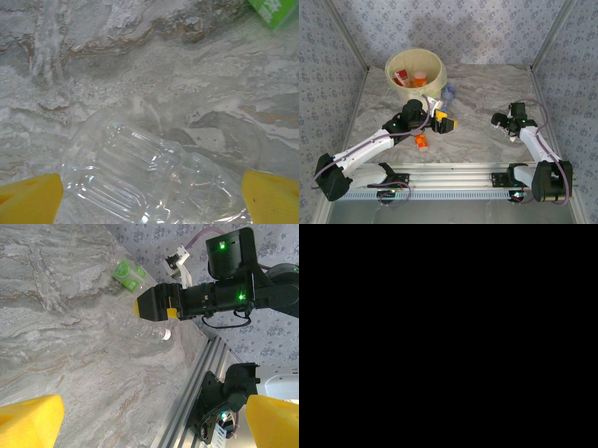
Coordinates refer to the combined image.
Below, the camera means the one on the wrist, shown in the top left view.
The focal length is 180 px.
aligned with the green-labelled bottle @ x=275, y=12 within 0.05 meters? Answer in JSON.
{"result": false}

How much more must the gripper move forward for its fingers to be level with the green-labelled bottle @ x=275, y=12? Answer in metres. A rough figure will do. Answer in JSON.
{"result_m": 0.07}

